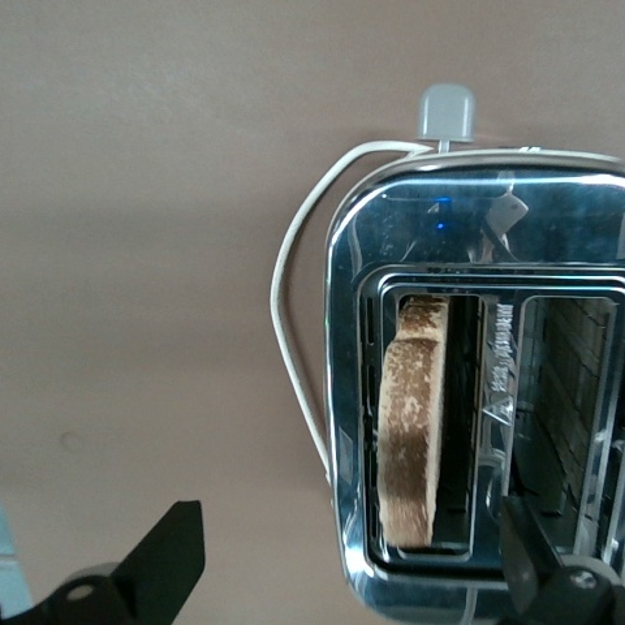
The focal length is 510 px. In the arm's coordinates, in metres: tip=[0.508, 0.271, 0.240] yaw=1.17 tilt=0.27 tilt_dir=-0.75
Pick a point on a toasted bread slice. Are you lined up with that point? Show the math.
Toasted bread slice: at (412, 417)
Going straight down, the gripper lands at: (377, 406)
Gap right in the image ≈ 0.017 m
Gap up in the image ≈ 0.018 m, ignoring height (the point only appears below the landing spot because of the viewpoint)
Image right, in the arm's axes = (cos(yaw), sin(yaw)) = (cos(1.17), sin(1.17)) = (0.390, 0.921)
Image up, in the arm's axes = (-sin(yaw), cos(yaw)) = (-0.921, 0.390)
Move = gap right × image right + gap up × image up = 0.017 × (0.390, 0.921) + 0.018 × (-0.921, 0.390) = (-0.010, 0.023) m
Target = tip + move = (0.508, 0.271) + (-0.010, 0.023) = (0.498, 0.294) m
Distance to move = √((-0.010)² + 0.023²) = 0.025 m
Lined up (within 0.02 m)? 0.025 ≥ 0.02, so no
